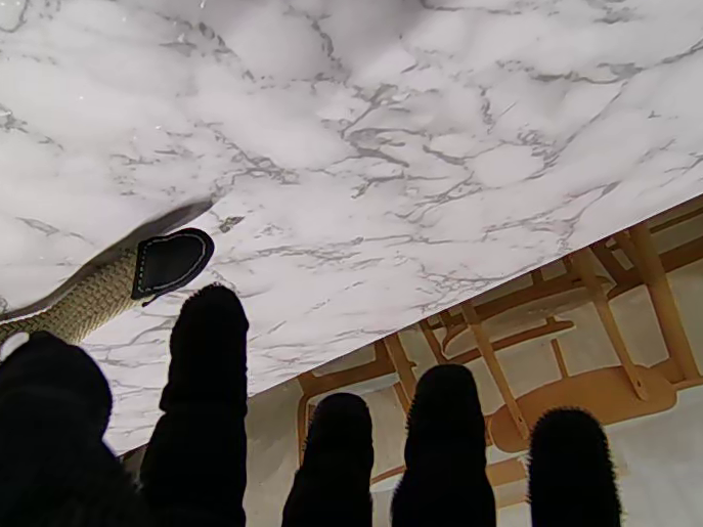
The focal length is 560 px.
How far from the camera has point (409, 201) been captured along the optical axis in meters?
0.296

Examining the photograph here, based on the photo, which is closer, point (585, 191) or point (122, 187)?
point (122, 187)

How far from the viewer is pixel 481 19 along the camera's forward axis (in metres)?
0.197

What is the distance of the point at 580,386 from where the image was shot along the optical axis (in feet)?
1.930

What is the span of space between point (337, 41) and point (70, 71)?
0.081 meters

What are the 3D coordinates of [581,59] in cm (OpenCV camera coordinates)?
(8.9, -7.8, 23.3)

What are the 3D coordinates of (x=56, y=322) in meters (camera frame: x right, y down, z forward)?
(-0.144, 0.029, 0.262)

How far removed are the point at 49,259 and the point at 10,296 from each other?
1.49 inches

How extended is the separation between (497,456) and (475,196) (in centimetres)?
37.6

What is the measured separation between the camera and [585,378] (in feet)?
1.937

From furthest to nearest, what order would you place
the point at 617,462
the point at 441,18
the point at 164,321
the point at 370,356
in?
1. the point at 370,356
2. the point at 617,462
3. the point at 164,321
4. the point at 441,18

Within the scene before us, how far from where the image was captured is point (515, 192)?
12.83 inches

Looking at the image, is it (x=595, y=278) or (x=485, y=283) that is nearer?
(x=485, y=283)

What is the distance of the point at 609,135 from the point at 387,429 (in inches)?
17.31

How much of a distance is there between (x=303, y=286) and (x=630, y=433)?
393mm

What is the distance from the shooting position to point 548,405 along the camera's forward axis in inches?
23.27

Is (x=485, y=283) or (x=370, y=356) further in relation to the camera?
(x=370, y=356)

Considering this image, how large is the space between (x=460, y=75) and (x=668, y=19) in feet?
0.266

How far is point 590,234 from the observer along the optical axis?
0.424 meters

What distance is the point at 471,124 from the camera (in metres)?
0.250

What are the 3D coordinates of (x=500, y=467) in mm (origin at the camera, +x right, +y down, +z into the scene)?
(157, 215, 584)

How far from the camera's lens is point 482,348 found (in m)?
0.635

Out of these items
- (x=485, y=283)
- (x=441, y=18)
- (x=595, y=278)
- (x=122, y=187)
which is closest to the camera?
(x=441, y=18)
